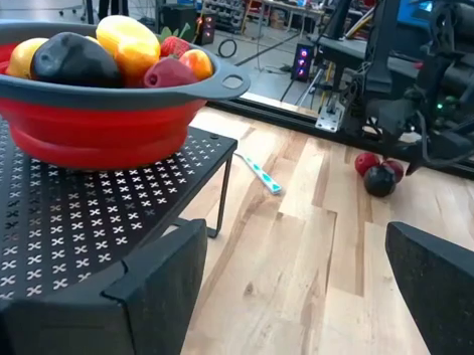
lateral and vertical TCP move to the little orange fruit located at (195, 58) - 2.5 inches to the left, 2.2 inches up
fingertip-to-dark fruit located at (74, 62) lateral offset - 4.9 inches to the left
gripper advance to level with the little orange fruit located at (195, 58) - 6.2 inches
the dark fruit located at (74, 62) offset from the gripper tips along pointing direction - 4.1 inches
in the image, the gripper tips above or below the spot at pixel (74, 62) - below
